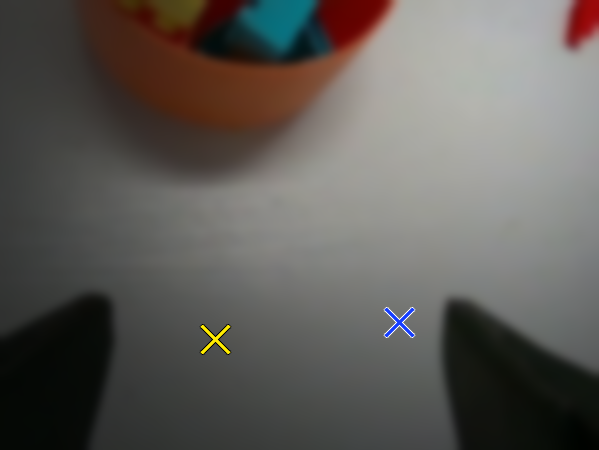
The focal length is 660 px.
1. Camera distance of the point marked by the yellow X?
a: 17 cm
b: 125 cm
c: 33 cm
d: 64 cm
c
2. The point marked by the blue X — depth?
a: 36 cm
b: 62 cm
a
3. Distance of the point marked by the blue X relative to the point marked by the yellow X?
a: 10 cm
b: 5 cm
a
